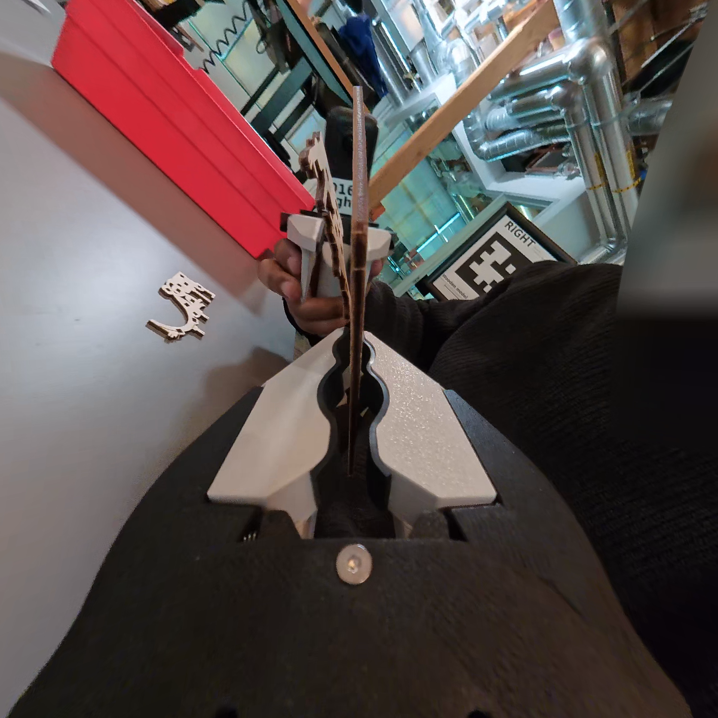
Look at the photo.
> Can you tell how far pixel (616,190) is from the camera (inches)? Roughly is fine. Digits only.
91
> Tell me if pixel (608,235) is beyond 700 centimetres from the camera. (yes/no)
no
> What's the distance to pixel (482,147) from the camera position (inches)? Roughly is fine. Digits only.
141
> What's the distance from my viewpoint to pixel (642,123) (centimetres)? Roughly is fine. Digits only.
199
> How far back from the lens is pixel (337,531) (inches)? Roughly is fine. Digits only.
9
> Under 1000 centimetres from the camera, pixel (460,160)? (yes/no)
yes
